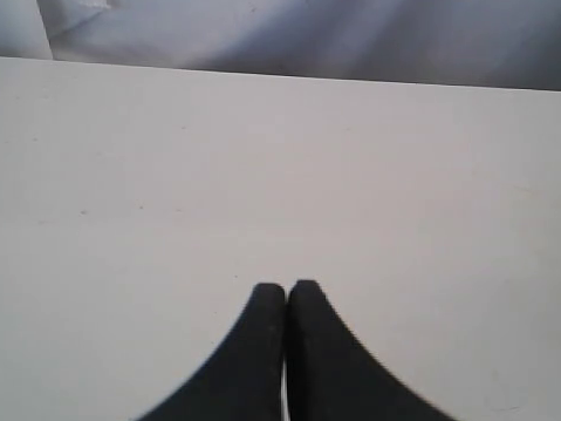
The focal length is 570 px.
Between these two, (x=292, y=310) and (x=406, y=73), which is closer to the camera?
(x=292, y=310)

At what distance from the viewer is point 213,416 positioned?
0.069 m

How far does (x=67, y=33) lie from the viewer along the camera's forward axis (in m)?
0.840

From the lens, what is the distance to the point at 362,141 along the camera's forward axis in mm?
561

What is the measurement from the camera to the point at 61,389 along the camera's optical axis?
0.316m

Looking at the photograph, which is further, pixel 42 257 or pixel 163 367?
pixel 42 257

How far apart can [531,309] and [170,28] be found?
25.07 inches

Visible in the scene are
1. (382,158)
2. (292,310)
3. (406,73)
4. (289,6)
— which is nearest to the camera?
(292,310)

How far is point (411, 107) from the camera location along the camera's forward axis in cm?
63.0

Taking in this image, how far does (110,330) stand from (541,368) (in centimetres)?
25.6

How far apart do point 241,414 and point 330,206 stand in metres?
0.401

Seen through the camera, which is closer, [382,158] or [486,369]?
[486,369]

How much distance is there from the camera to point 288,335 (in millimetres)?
98

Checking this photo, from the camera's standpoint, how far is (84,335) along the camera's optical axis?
1.138 ft

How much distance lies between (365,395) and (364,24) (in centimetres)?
82.5

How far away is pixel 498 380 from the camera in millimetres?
334

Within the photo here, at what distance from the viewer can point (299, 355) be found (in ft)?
0.307

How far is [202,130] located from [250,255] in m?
0.195

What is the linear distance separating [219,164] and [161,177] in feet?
0.176

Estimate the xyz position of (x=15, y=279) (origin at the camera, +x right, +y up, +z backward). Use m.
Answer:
(-0.173, -0.045, -0.383)

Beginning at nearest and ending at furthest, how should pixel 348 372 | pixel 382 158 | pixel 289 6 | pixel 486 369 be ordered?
pixel 348 372
pixel 486 369
pixel 382 158
pixel 289 6

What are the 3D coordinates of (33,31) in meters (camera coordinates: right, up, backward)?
(-0.335, 0.243, -0.783)

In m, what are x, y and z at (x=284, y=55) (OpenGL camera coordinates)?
(0.005, 0.228, -0.844)
